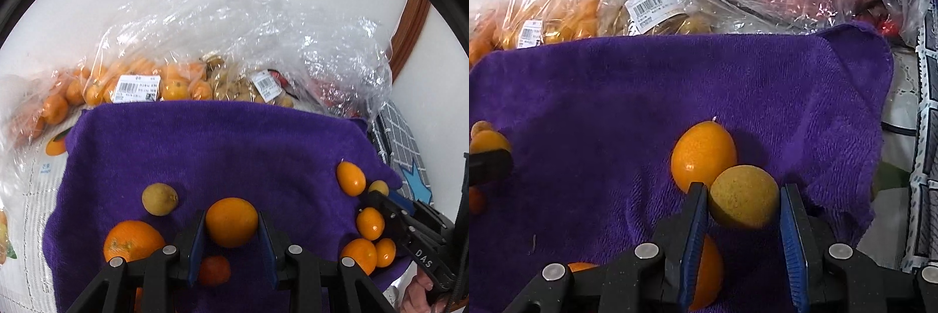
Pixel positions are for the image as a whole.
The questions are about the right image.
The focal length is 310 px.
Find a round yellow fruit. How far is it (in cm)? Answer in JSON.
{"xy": [744, 203], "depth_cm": 10.9}
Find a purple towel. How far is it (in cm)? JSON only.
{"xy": [636, 99], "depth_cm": 20.4}
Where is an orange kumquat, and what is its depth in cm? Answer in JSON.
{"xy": [702, 156], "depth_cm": 13.7}
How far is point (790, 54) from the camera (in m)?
0.177
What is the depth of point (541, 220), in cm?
14.6
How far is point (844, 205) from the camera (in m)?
0.103
